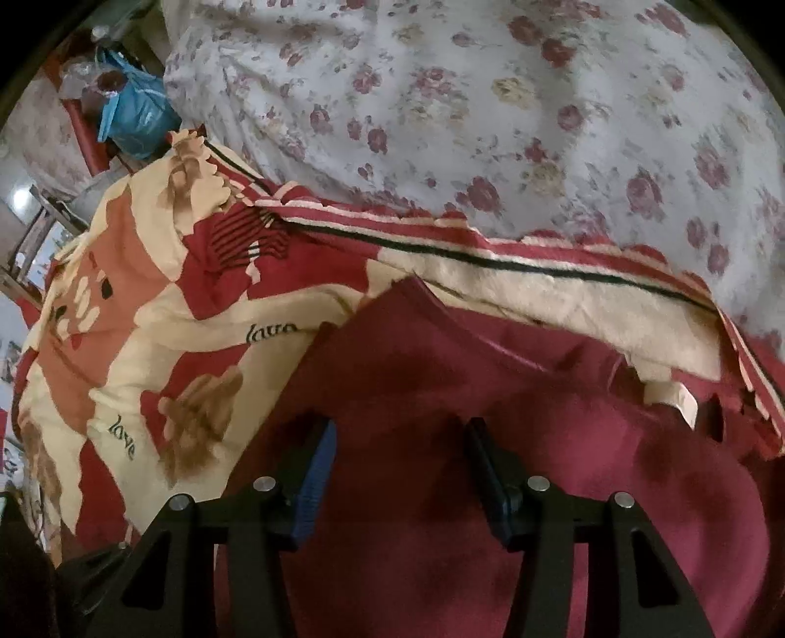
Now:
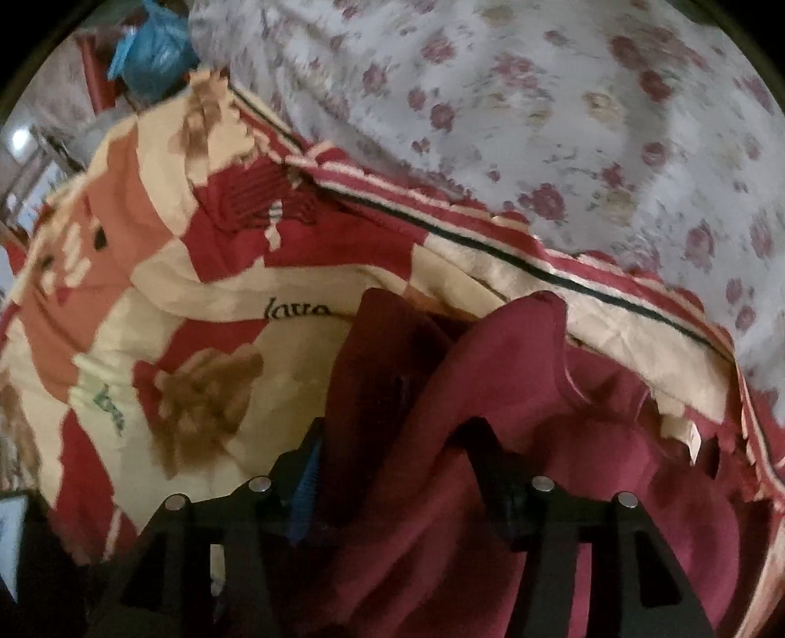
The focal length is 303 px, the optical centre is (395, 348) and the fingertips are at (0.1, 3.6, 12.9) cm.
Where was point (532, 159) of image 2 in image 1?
[460, 158]
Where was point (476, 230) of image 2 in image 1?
[423, 236]
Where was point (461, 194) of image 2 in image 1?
[406, 206]
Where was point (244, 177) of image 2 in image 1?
[223, 223]
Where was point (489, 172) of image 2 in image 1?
[426, 181]
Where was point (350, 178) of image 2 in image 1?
[311, 211]
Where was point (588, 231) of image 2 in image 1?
[526, 213]
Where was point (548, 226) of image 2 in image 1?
[488, 218]
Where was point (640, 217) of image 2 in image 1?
[571, 183]
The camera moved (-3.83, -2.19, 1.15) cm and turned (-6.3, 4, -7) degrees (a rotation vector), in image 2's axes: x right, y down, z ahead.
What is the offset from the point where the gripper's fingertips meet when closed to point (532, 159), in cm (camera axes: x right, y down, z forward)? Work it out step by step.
Match in image 1: (460, 158)
Lens distortion: too large to triangulate
Depth ~ 15.1 cm
Right of the camera ~ 8.7 cm
Down from the camera ~ -12.0 cm
From the fingertips = (right, down, depth) - fingertips = (8.7, -12.0, 15.1) - (0.1, 3.6, 12.9) = (8.6, -15.6, 2.2) cm
Would the fingertips close on that exact spot? no
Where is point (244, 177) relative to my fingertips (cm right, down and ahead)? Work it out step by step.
Match in image 1: (223, 223)
Lens distortion: too large to triangulate
Depth ~ 21.1 cm
Right of the camera ~ -13.3 cm
Down from the camera ~ -15.0 cm
From the fingertips = (right, down, depth) - fingertips = (-13.3, -15.0, 21.1) - (0.1, 3.6, 12.9) = (-13.4, -18.6, 8.2) cm
Would the fingertips close on that exact spot? no
